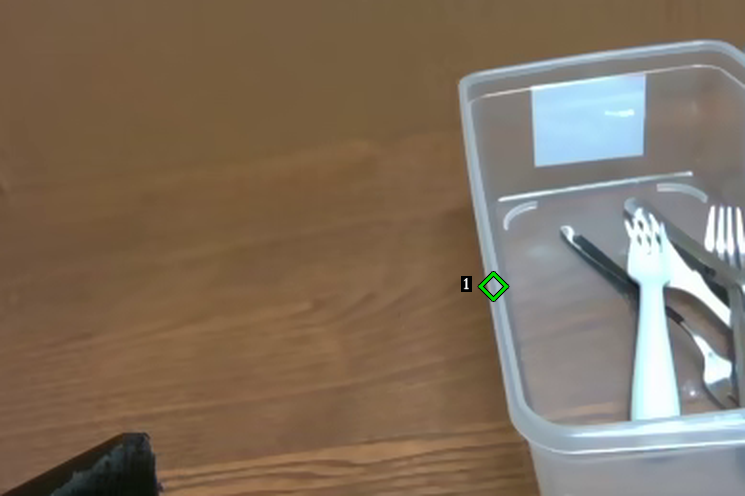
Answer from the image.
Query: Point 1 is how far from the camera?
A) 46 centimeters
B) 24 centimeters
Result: B
